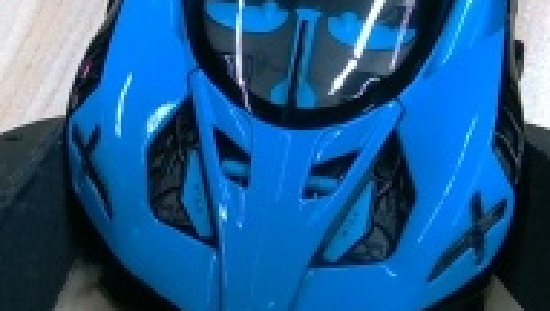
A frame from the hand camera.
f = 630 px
the surface at (168, 7) distance from lens = 9 cm
the surface at (105, 298) depth estimate = 10 cm
the surface at (125, 4) depth estimate = 9 cm
depth of the surface at (493, 223) = 8 cm
distance from camera to the surface at (116, 151) = 8 cm
sensor-to-surface at (131, 266) distance = 8 cm
the surface at (298, 298) camera distance = 8 cm
